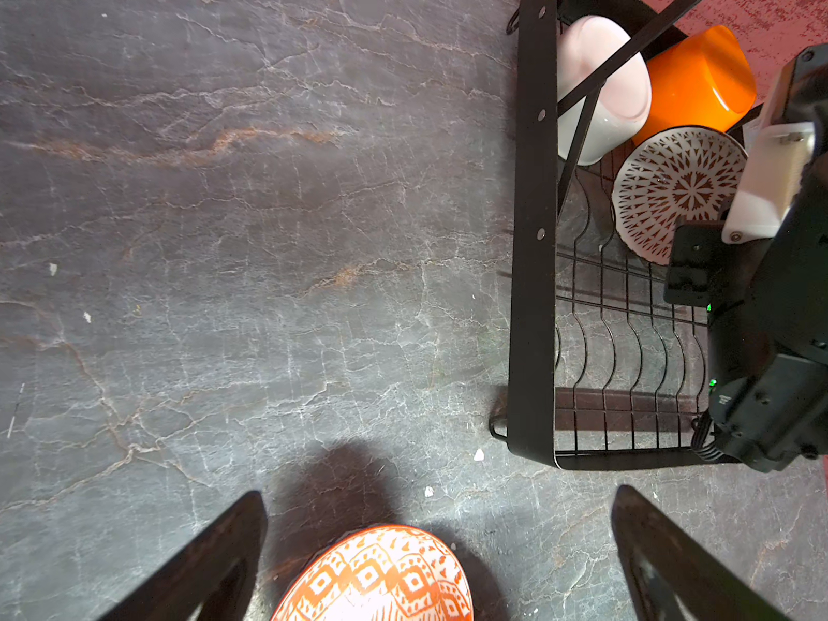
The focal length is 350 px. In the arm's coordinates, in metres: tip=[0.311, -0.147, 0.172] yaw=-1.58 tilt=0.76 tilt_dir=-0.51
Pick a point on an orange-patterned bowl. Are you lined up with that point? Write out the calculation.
Orange-patterned bowl: pixel (389, 572)
Where the gripper would land if lowered straight down: (335, 431)
Gap right in the picture ≈ 0.035 m
Gap up in the picture ≈ -0.081 m
Picture right, in the arm's axes = (cos(yaw), sin(yaw)) = (cos(-1.58), sin(-1.58)) = (-0.009, -1.000)
Picture up, in the arm's axes = (-sin(yaw), cos(yaw)) = (1.000, -0.009)
Move = gap right × picture right + gap up × picture up = 0.035 × (-0.009, -1.000) + (-0.081) × (1.000, -0.009) = (-0.081, -0.034) m
Goal = tip + move = (0.311, -0.147) + (-0.081, -0.034) = (0.230, -0.181) m
Distance to move = √((-0.081)² + (-0.034)²) = 0.088 m
Lined up (within 0.02 m)? 0.088 ≥ 0.02, so no
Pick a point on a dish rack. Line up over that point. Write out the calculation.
Dish rack: pixel (606, 402)
Where the gripper would land if lowered straight down: (335, 431)
Gap right in the picture ≈ 0.262 m
Gap up in the picture ≈ 0.010 m
Picture right, in the arm's axes = (cos(yaw), sin(yaw)) = (cos(-1.58), sin(-1.58)) = (-0.009, -1.000)
Picture up, in the arm's axes = (-sin(yaw), cos(yaw)) = (1.000, -0.009)
Move = gap right × picture right + gap up × picture up = 0.262 × (-0.009, -1.000) + 0.010 × (1.000, -0.009) = (0.008, -0.262) m
Goal = tip + move = (0.311, -0.147) + (0.008, -0.262) = (0.319, -0.409) m
Distance to move = √(0.008² + (-0.262)²) = 0.262 m
Lined up to begin with (within 0.02 m)? 0.262 ≥ 0.02, so no
